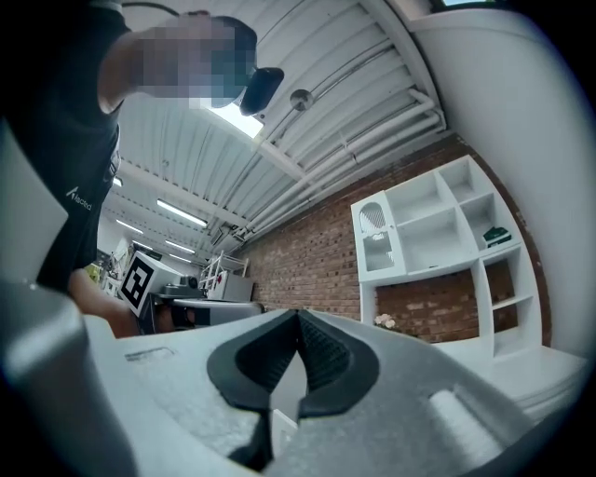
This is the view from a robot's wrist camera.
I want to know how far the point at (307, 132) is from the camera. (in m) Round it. 1.62 meters
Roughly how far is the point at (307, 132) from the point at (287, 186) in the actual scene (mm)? 1037 millimeters
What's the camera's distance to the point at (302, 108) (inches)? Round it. 40 inches
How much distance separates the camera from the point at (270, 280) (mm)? 2345 millimeters
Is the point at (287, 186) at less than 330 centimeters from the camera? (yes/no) yes
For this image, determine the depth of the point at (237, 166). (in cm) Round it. 215 centimeters
